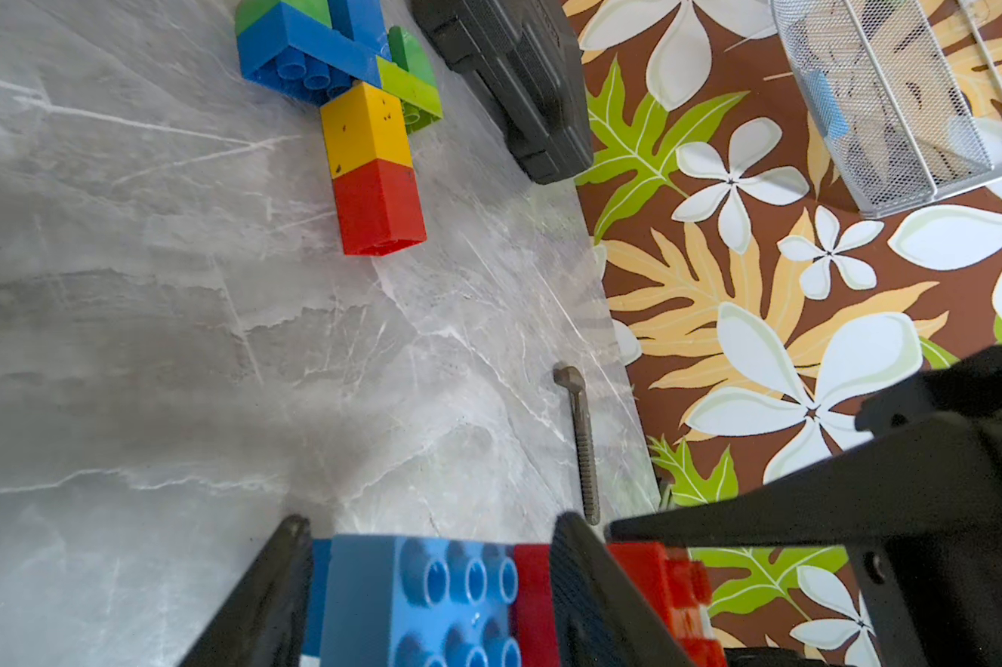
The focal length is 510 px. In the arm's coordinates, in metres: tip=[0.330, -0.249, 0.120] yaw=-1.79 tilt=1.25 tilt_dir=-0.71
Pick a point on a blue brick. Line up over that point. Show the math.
Blue brick: at (416, 650)
Going straight down, the gripper lands at: (372, 547)
Error right in the image ≈ 0.007 m
Error up in the image ≈ -0.017 m
Image right, in the arm's axes = (cos(yaw), sin(yaw)) = (cos(-1.79), sin(-1.79)) = (-0.217, -0.976)
Image up, in the arm's axes = (-sin(yaw), cos(yaw)) = (0.976, -0.217)
Move = error right · image right + error up · image up = 0.007 · (-0.217, -0.976) + (-0.017) · (0.976, -0.217) = (-0.018, -0.003) m
Goal = tip + move = (0.330, -0.249) + (-0.018, -0.003) = (0.312, -0.252) m
Distance to move = √((-0.018)² + (-0.003)²) = 0.018 m
Lined up already (within 0.02 m)? 0.018 < 0.02, so yes
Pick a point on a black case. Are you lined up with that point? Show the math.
Black case: at (487, 6)
Going straight down, the gripper lands at: (372, 547)
Error right in the image ≈ 0.128 m
Error up in the image ≈ 0.332 m
Image right, in the arm's axes = (cos(yaw), sin(yaw)) = (cos(-1.79), sin(-1.79)) = (-0.217, -0.976)
Image up, in the arm's axes = (-sin(yaw), cos(yaw)) = (0.976, -0.217)
Move = error right · image right + error up · image up = 0.128 · (-0.217, -0.976) + 0.332 · (0.976, -0.217) = (0.296, -0.197) m
Goal = tip + move = (0.330, -0.249) + (0.296, -0.197) = (0.626, -0.446) m
Distance to move = √(0.296² + (-0.197)²) = 0.356 m
Lined up (within 0.02 m)? 0.356 ≥ 0.02, so no
